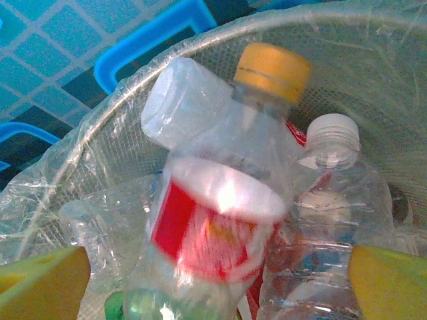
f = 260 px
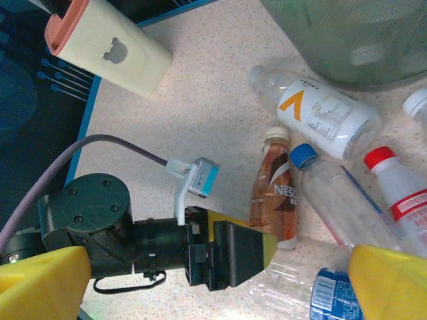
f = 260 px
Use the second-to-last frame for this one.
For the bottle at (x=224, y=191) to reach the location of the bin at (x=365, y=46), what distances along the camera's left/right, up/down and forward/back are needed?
61 mm to the right, 61 mm up, 6 mm forward
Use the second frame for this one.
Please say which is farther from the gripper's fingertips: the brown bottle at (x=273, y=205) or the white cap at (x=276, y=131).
the white cap
